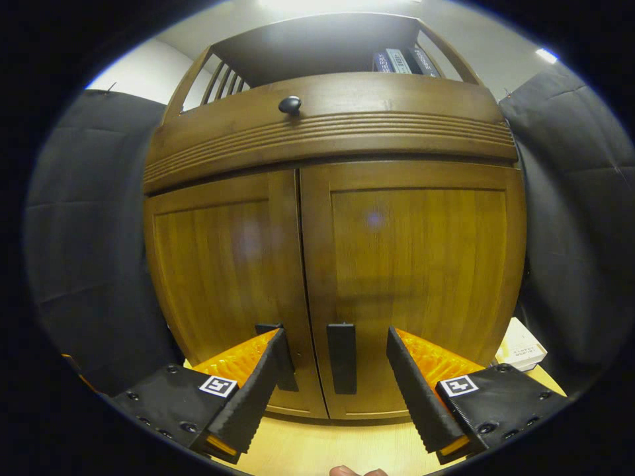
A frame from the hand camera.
From the camera, how far is the spot at pixel 358,247?
a: 17.6 in
b: 8.6 in
c: 12.3 in
b: 8.6 in

how far apart the spot at pixel 307,376 and the spot at pixel 411,359
a: 9.5 in
b: 13.4 in
c: 6.7 in
d: 4.8 in
a: 9.5 in

Which is closer to where the photo was taken from, the spot at pixel 411,359 or the spot at pixel 439,217?
a: the spot at pixel 439,217
b: the spot at pixel 411,359
b: the spot at pixel 411,359

Tell me the distance between the camera and the spot at pixel 316,258.
a: 33.2 in
b: 17.3 in
c: 4.7 in
d: 9.0 in
d: 9.0 in

From this vantage point, how far off is the spot at pixel 490,192?
a: 15.2 in
b: 7.0 in
b: 7.0 in

